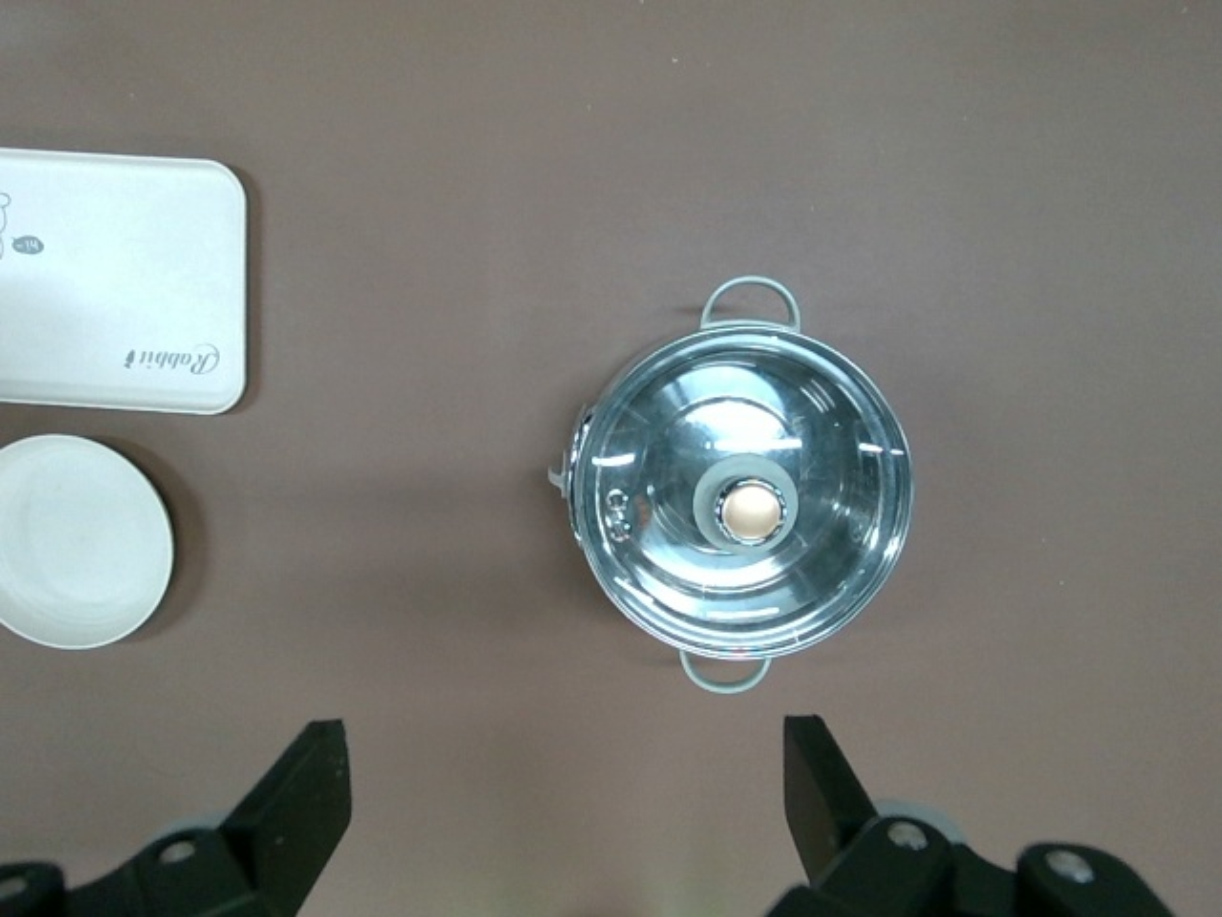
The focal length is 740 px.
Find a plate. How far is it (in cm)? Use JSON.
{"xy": [79, 543], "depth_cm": 67.8}
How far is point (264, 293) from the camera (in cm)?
65.4
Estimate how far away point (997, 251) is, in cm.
62.6
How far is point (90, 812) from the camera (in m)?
0.718
